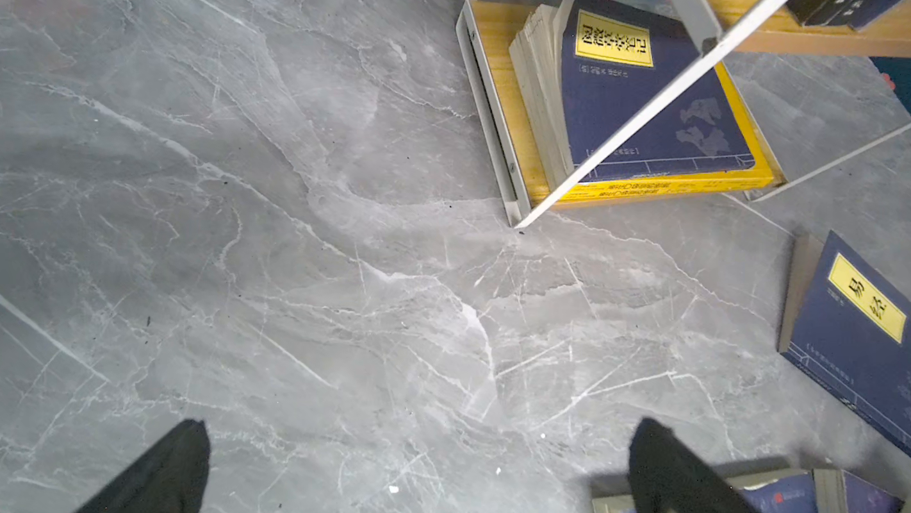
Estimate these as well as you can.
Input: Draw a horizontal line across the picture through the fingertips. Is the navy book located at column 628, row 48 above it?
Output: Yes.
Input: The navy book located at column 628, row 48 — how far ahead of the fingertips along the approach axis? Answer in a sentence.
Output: The gripper's remaining advance to be level with the navy book located at column 628, row 48 is 0.299 m.
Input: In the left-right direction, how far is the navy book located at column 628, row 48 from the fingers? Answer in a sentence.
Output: Lining my fingers up with the navy book located at column 628, row 48 takes a sideways move of 0.172 m right.
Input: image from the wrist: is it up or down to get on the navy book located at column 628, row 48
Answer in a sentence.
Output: To be aimed dead at the navy book located at column 628, row 48, I should move in my camera view up.
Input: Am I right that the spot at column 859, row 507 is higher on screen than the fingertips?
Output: No.
